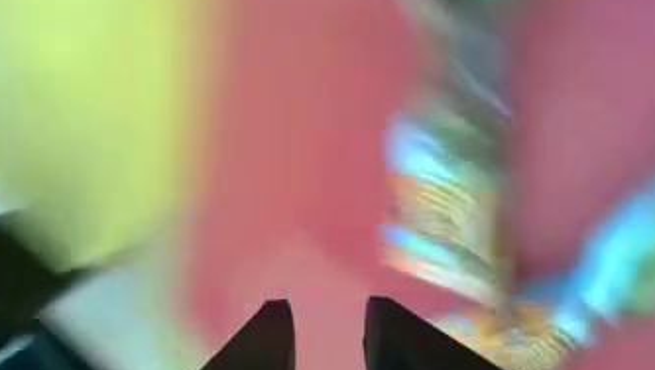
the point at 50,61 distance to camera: 14.4 in.
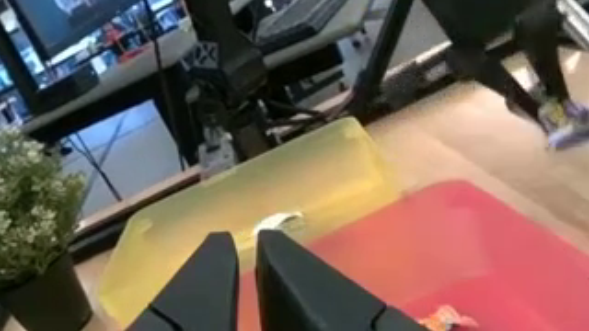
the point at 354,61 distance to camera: 40.9 in.
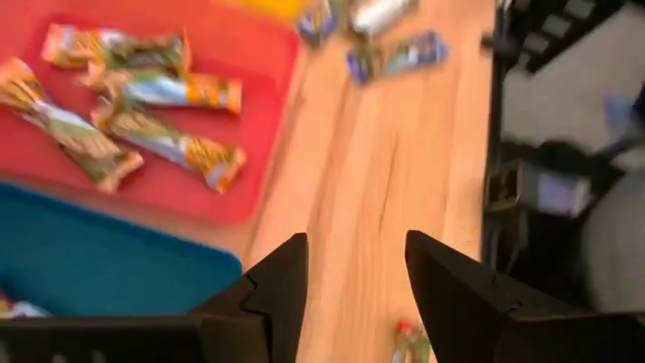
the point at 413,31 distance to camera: 16.2 in.
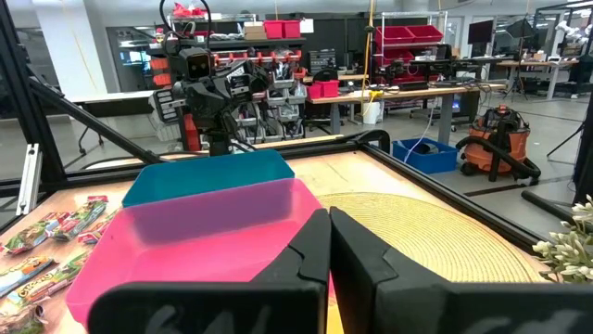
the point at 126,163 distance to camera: 29.4 in.
